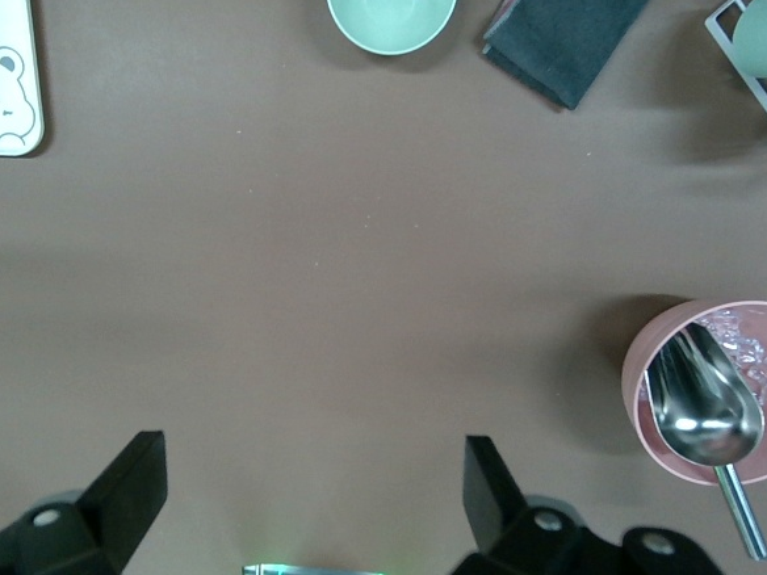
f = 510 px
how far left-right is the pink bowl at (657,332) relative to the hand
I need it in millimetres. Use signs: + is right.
+311
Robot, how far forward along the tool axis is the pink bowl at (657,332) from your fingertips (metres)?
0.321
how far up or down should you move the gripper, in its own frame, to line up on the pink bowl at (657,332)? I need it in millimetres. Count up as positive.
-47
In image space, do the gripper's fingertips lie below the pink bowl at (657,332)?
yes
